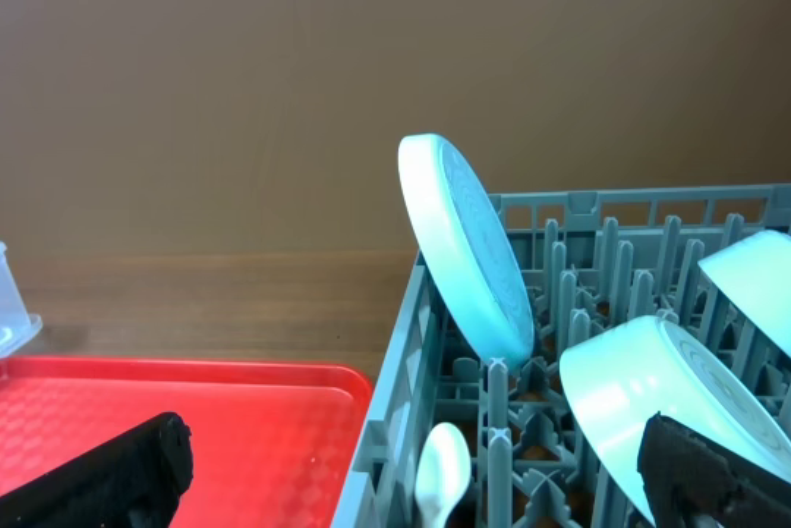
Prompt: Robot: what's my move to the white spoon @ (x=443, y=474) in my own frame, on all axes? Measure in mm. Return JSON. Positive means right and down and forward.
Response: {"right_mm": 15, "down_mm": 140, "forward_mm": 114}

